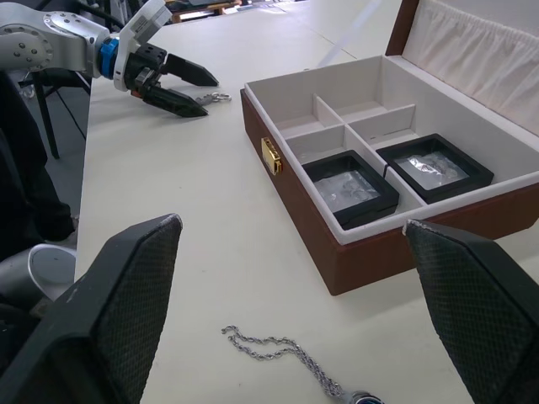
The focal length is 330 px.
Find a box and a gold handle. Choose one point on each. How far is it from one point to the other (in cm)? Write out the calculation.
Box: at (367, 105), depth ~ 37.7 cm
Gold handle: at (270, 155), depth ~ 26.3 cm
Difference across the image ~ 13.3 cm
Depth difference = 37.7 - 26.3 = 11.4 cm
Distance = sqrt(difference across the image**2 + depth difference**2) = sqrt(13.3**2 + 11.4**2) = 17.5 cm
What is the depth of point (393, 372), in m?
0.18
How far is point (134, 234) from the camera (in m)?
0.08
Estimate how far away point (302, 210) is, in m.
0.24
